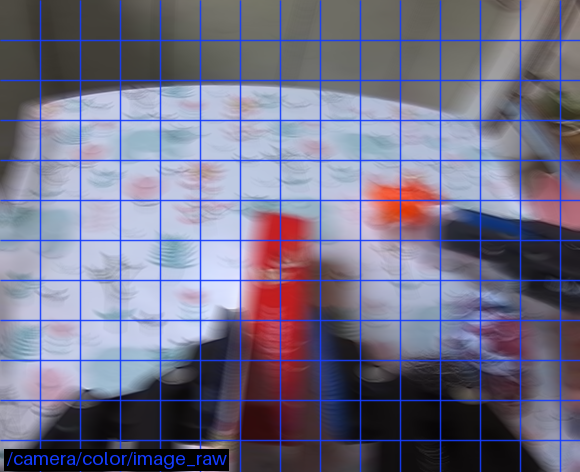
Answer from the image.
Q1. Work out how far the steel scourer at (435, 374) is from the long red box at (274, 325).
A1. Roughly 0.083 meters in a straight line.

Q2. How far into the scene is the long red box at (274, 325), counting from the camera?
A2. Around 0.118 meters.

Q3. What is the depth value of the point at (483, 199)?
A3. About 0.277 meters from the camera.

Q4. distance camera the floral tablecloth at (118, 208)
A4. Maybe 0.175 meters.

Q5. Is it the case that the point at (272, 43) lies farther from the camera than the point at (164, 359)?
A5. yep

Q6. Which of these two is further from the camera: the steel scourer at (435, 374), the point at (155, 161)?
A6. Looks like the point at (155, 161).

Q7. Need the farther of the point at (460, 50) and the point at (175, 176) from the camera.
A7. That's the point at (460, 50).

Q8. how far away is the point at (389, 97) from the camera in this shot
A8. Its depth is about 1.051 meters.

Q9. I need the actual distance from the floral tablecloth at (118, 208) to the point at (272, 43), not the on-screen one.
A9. They're about 0.838 meters apart.

